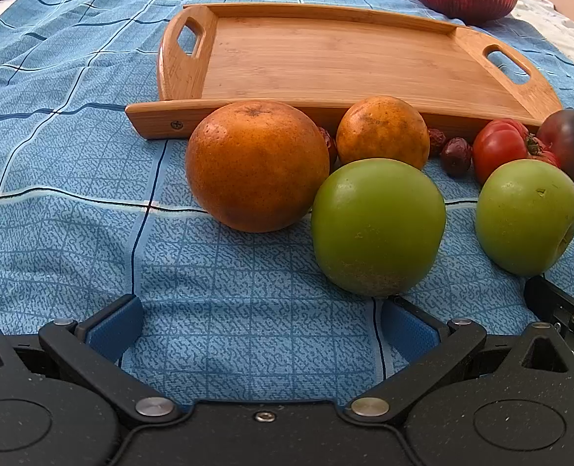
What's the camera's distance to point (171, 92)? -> Approx. 22.3 cm.
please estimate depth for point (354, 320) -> Approx. 15.1 cm.
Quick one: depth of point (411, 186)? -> Approx. 13.9 cm.
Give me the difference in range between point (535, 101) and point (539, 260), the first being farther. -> Approx. 13.3 cm.
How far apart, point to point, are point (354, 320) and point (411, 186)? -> Approx. 6.0 cm.
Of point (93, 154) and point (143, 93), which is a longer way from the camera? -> Point (143, 93).
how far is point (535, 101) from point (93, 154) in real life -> Approx. 38.5 cm.
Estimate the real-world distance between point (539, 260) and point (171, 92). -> Approx. 24.0 cm.
